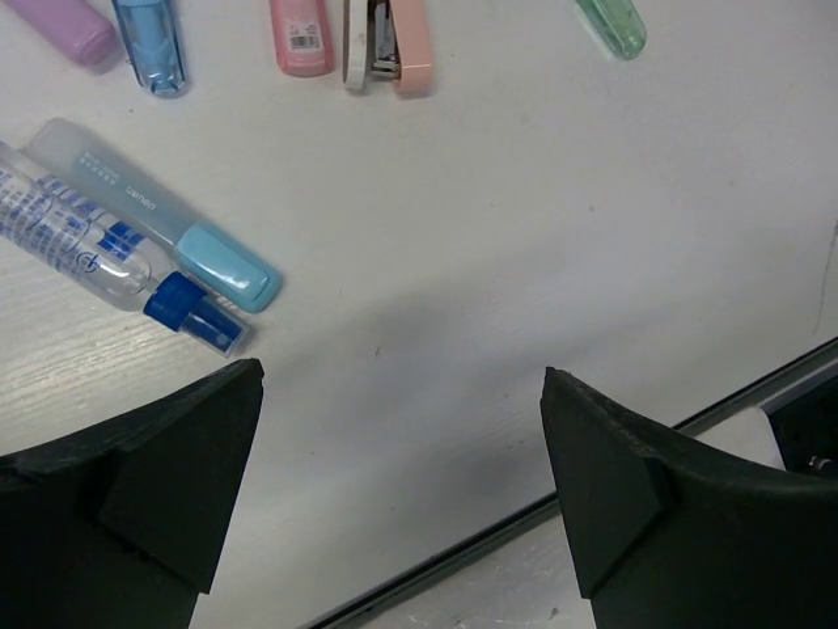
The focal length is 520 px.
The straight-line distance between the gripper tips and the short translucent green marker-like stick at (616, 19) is 26.4 cm.
